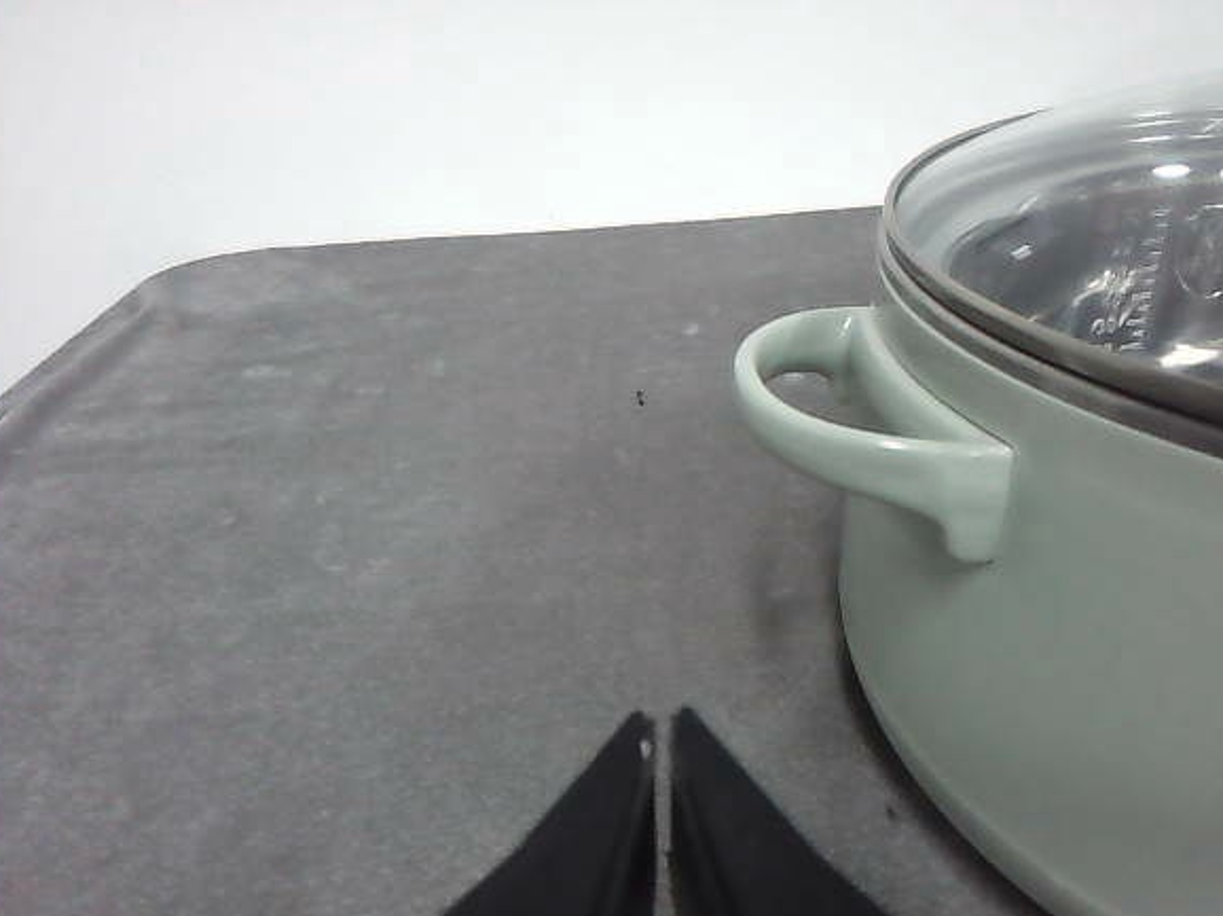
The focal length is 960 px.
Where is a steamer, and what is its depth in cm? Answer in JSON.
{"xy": [1092, 637], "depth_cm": 16.7}
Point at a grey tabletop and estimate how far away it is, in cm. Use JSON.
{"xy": [375, 551], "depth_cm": 38.2}
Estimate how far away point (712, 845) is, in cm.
9.1
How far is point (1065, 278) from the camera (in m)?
0.297
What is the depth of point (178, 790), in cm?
28.4
